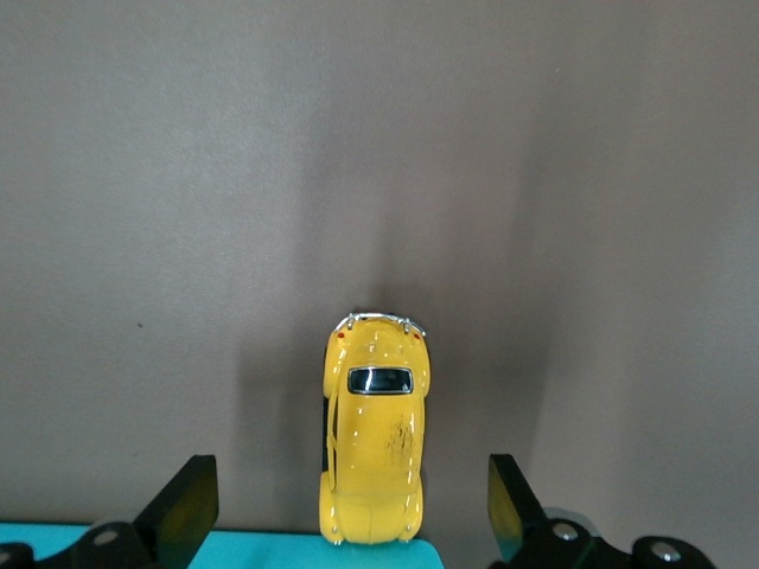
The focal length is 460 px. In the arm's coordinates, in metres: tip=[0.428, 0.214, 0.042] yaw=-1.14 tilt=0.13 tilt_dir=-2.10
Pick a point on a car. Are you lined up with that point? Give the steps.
Car: pixel (377, 378)
Where the gripper would land: (353, 446)
Error right in the image ≈ 0.010 m
Error up in the image ≈ 0.026 m
Image right, in the arm's axes = (cos(yaw), sin(yaw)) = (cos(-1.14), sin(-1.14)) = (0.418, -0.909)
Image up, in the arm's axes = (-sin(yaw), cos(yaw)) = (0.909, 0.418)
Move = error right × image right + error up × image up = 0.010 × (0.418, -0.909) + 0.026 × (0.909, 0.418) = (0.028, 0.002) m
New position = tip + move = (0.428, 0.214) + (0.028, 0.002) = (0.456, 0.216) m
Length of the move = √(0.028² + 0.002²) = 0.028 m
Lined up (within 0.02 m)? 0.028 ≥ 0.02, so no
